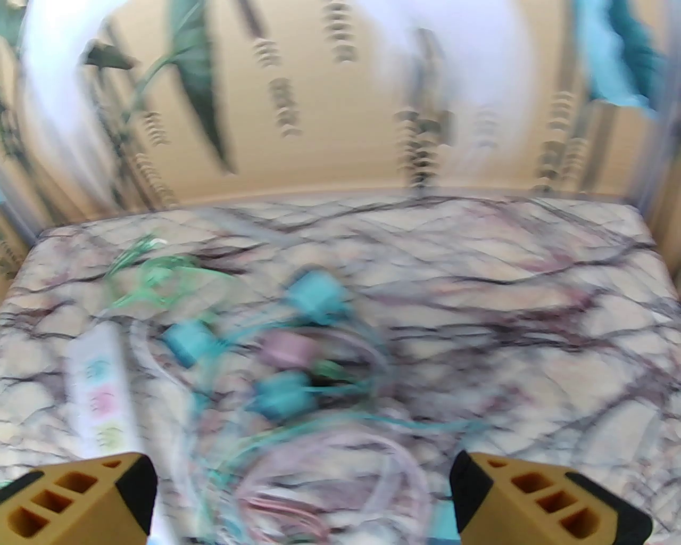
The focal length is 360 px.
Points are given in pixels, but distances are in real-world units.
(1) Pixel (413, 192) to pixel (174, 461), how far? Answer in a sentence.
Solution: The distance is about 42.6 cm.
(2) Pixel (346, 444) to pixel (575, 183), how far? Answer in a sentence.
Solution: The distance is about 49.1 cm.
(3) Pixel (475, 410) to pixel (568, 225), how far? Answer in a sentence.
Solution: The distance is about 28.7 cm.
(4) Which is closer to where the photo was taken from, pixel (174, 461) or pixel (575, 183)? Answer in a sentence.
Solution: The nearer one is pixel (174, 461).
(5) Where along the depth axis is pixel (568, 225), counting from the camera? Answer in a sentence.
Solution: It's roughly 36.8 cm from the lens.
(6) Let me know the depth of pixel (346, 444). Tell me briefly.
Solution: About 27.7 cm.
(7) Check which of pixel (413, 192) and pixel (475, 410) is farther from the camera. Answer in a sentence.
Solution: Pixel (413, 192) sits farther back.
